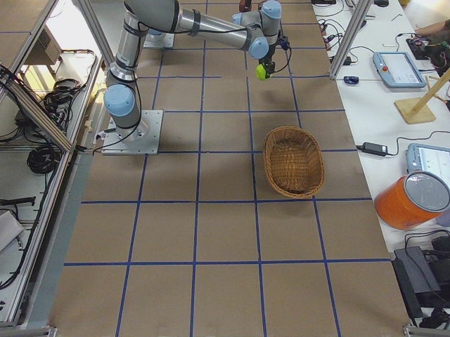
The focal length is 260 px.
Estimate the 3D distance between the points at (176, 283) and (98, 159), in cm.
64.7
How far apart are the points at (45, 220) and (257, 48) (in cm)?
171.7
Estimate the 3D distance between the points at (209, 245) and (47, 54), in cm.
227.9
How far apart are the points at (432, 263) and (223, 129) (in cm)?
97.5
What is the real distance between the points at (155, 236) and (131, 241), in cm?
9.0
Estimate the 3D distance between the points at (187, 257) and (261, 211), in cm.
33.6
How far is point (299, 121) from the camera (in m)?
1.267
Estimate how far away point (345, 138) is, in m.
1.213
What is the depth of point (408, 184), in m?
0.952
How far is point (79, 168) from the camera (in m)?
2.062
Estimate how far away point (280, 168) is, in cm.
111.9
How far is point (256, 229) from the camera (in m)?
1.006
